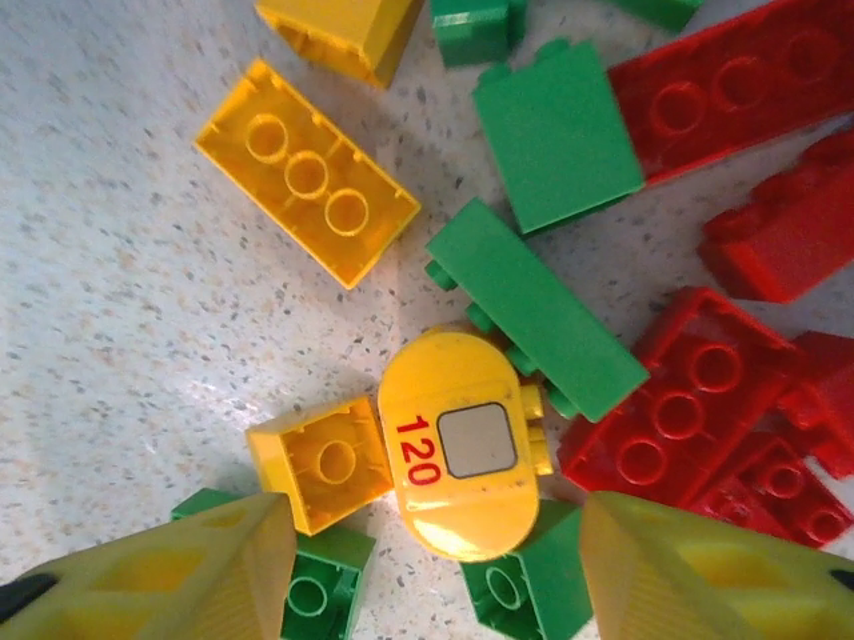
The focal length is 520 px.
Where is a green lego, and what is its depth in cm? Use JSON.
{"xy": [529, 594], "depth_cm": 14.1}
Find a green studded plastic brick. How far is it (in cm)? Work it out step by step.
Position in the image: (521, 299)
Opposite edges: (445, 227), (616, 405)
Size in pixels = sqrt((616 - 445)**2 + (405 - 227)**2) = 247 px
Actual size ~ 6.3 cm
Depth = focal length * actual size / size in pixels = 520 * 6.3 / 247 = 13.3 cm
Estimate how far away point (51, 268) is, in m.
0.186
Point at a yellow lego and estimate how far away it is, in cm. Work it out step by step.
Position in the image: (291, 160)
Opposite edges: (226, 101), (384, 247)
Size in pixels = sqrt((384 - 226)**2 + (247 - 101)**2) = 215 px
Actual size ~ 6.3 cm
Depth = focal length * actual size / size in pixels = 520 * 6.3 / 215 = 15.2 cm
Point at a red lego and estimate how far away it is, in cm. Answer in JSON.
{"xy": [766, 74], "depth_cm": 12.9}
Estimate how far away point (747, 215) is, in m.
0.132
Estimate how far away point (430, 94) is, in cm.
16.2
